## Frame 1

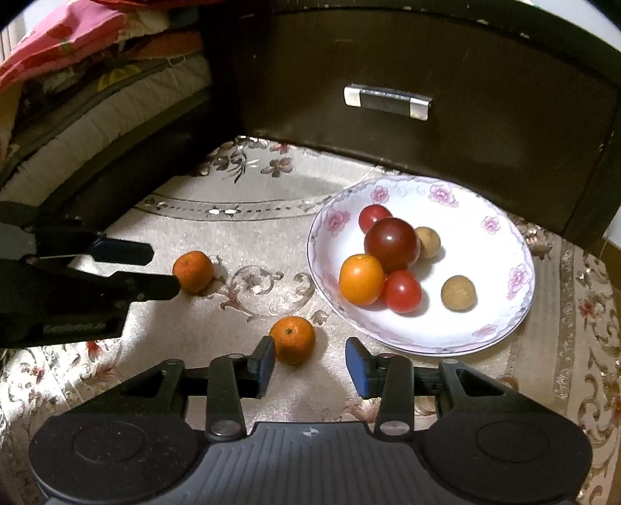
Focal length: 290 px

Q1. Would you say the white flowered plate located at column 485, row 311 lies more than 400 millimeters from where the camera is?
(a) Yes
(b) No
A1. (b) No

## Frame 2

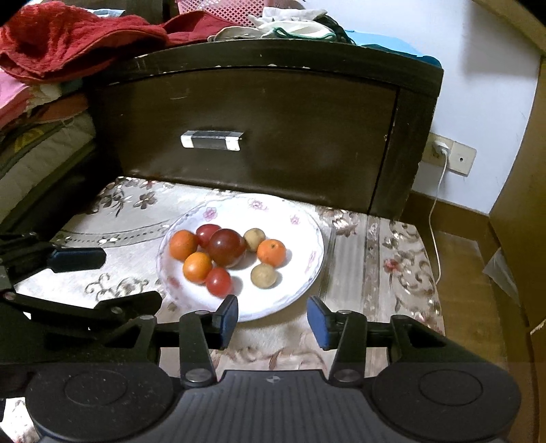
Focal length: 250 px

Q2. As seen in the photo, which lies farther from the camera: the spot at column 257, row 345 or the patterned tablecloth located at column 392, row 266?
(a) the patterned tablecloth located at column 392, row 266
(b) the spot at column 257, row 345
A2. (a) the patterned tablecloth located at column 392, row 266

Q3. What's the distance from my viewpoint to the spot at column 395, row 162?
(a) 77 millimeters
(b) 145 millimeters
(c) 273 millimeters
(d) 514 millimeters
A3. (c) 273 millimeters

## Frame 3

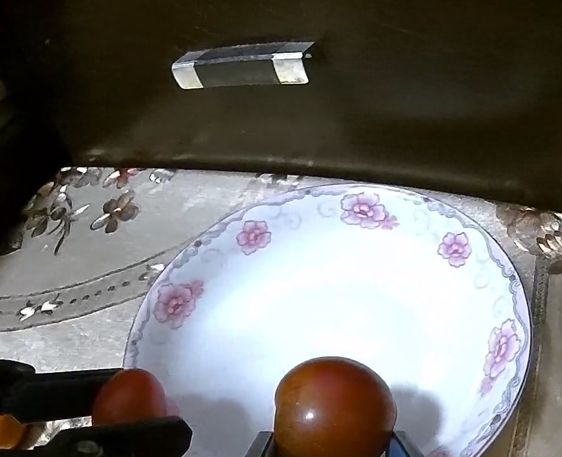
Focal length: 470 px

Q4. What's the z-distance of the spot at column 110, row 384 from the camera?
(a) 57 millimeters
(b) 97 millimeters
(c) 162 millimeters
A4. (c) 162 millimeters

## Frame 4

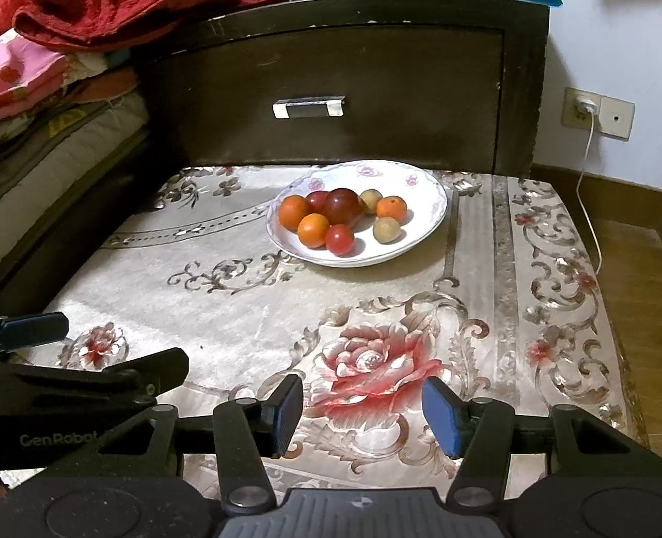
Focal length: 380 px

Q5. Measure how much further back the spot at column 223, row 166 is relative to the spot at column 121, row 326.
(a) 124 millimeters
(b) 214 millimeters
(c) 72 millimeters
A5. (b) 214 millimeters

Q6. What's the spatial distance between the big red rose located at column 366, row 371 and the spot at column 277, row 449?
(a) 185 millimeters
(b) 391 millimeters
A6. (a) 185 millimeters

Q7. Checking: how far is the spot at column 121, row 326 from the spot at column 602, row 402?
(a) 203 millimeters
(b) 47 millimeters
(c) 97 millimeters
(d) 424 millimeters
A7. (d) 424 millimeters

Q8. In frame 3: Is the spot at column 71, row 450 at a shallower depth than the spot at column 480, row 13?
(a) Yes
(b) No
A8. (a) Yes

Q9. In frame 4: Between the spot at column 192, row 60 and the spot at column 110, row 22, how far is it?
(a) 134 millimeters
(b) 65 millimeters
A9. (a) 134 millimeters

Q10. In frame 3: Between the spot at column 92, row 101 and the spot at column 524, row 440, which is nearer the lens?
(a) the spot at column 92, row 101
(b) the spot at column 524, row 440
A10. (b) the spot at column 524, row 440

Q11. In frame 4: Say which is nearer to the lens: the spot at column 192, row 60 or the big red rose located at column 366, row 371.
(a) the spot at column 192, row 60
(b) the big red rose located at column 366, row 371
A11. (b) the big red rose located at column 366, row 371

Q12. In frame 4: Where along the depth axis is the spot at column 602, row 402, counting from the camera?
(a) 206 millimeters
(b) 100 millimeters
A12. (a) 206 millimeters

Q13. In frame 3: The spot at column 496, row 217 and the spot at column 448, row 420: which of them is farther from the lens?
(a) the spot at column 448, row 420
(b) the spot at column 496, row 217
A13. (b) the spot at column 496, row 217

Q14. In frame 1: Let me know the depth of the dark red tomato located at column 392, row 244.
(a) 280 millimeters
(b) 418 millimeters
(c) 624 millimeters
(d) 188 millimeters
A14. (d) 188 millimeters

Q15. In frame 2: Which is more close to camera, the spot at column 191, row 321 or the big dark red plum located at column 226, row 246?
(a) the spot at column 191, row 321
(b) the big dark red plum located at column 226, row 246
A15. (a) the spot at column 191, row 321

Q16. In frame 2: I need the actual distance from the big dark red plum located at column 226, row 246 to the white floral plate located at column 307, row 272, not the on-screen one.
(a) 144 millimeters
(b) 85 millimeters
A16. (b) 85 millimeters

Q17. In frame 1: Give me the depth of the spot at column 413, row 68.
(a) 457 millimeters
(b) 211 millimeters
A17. (b) 211 millimeters

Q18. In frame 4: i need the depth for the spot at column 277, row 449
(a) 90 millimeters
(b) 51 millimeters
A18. (a) 90 millimeters

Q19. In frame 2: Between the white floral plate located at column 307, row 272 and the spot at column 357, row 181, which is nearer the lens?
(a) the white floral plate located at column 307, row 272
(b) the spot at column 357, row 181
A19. (a) the white floral plate located at column 307, row 272

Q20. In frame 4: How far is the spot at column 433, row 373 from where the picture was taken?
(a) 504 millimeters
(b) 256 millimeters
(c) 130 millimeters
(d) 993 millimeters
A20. (b) 256 millimeters

